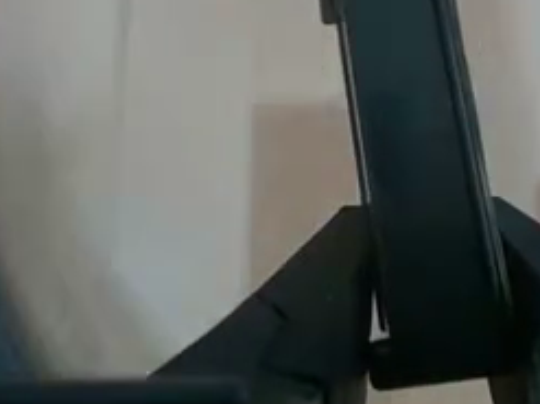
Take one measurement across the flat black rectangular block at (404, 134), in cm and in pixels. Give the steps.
True size ≈ 1.5 cm
Opposite edges: (354, 142), (476, 125)
Apparent size = sqrt((476 - 354)^2 + (142 - 125)^2) = 123 px
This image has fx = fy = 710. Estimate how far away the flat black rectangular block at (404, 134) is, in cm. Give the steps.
Distance = focal length * true size / apparent size = 710 * 1.5 / 123 = 8.7 cm
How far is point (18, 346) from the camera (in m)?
0.20
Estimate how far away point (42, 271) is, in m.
0.21
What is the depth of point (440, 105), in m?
0.09
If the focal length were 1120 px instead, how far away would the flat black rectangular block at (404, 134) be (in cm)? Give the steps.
Distance = focal length * true size / apparent size = 1120 * 1.5 / 123 = 13.7 cm
